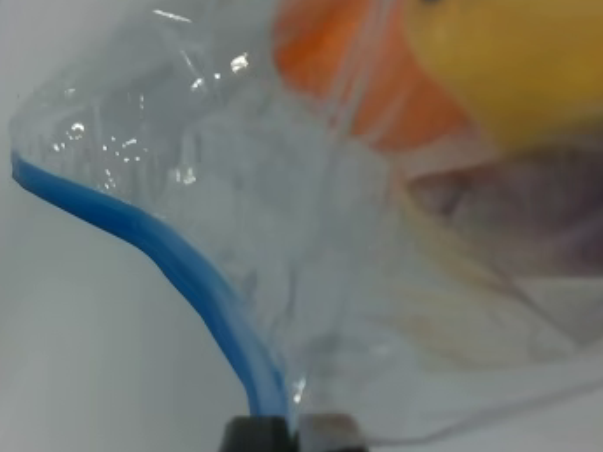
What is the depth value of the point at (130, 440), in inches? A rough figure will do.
Depth: 15 in.
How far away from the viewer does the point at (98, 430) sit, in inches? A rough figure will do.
Close to 16 in.
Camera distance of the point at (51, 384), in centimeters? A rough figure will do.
I'd estimate 43 cm.
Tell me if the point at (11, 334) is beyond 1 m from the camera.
no
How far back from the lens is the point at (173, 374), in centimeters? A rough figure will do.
Approximately 37 cm.
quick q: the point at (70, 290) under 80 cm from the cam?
yes
